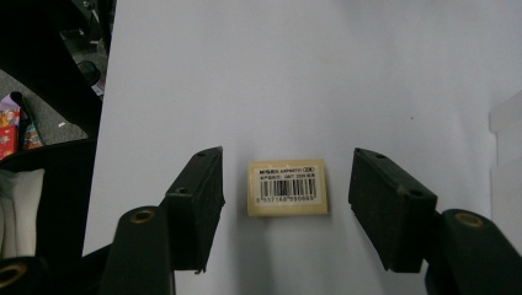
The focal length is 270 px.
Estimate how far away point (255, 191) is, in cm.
11.2
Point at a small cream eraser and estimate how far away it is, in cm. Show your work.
Location: (287, 182)
Opposite edges: (248, 189), (325, 186)
Apparent size = √((325 - 248)² + (189 - 186)²) = 77 px
Real size ≈ 3.2 cm
Distance = focal length · real size / apparent size = 270 · 3.2 / 77 = 11.2 cm
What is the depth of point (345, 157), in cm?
12.5
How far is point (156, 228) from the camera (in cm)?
6.1
